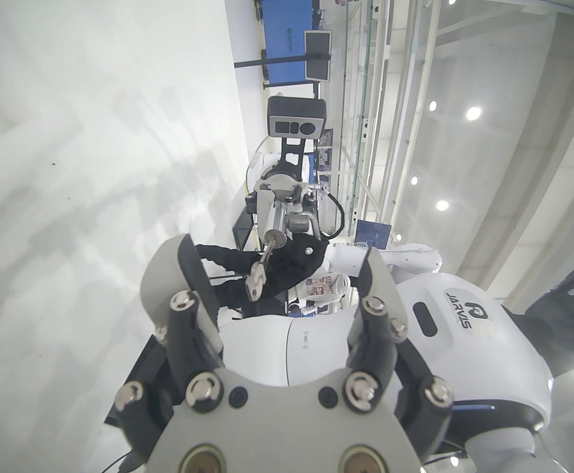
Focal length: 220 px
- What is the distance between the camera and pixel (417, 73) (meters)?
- 3.773 m
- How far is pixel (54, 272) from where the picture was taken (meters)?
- 0.152 m
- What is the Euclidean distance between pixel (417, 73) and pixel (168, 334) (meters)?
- 5.560 m
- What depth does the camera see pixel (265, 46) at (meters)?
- 3.183 m
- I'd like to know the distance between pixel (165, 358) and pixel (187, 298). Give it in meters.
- 0.022 m
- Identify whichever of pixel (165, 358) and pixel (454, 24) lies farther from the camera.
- pixel (454, 24)
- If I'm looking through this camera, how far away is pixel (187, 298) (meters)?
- 0.084 m
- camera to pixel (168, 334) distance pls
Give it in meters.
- 0.073 m
